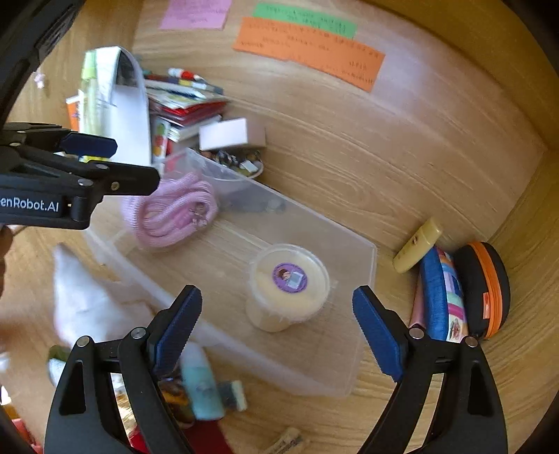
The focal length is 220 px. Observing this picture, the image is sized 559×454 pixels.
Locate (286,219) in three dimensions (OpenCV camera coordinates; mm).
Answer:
(12, -14, 241)

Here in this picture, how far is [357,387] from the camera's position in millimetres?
170

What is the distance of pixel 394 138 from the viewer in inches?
9.64

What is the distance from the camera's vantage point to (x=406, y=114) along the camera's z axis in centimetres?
21.7

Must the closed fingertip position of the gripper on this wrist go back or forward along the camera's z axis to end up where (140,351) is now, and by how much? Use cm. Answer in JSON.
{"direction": "back", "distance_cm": 7.3}

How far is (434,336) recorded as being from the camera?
178mm

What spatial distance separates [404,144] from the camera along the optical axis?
24.4cm

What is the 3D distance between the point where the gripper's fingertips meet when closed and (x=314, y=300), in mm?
44

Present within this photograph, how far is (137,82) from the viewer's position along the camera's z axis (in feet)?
0.55

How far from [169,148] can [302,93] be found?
0.20 m

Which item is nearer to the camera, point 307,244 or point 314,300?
point 314,300

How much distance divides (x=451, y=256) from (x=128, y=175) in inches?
16.69

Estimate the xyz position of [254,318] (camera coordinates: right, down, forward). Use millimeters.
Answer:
(-19, 78, 184)

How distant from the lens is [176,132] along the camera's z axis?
9.25 inches

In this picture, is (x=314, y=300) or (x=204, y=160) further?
(x=204, y=160)

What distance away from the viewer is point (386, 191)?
0.29 metres

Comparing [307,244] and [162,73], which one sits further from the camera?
[162,73]

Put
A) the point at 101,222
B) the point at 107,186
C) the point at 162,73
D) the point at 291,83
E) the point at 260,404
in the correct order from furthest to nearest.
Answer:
1. the point at 162,73
2. the point at 291,83
3. the point at 101,222
4. the point at 260,404
5. the point at 107,186

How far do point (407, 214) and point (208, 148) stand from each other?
0.32 m

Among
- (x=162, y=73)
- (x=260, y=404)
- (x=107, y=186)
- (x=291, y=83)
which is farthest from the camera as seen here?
(x=162, y=73)

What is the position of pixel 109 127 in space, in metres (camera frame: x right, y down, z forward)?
(-0.266, -0.169, 0.239)

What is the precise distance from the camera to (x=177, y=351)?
0.07 meters

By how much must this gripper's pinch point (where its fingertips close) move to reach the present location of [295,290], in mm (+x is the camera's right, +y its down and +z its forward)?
(14, 8, 33)

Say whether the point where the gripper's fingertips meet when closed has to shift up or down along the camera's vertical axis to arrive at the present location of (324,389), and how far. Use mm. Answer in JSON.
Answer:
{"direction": "down", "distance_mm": 61}

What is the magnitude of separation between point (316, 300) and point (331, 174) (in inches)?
8.45

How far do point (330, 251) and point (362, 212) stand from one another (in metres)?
0.13

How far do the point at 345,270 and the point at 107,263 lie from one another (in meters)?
0.28
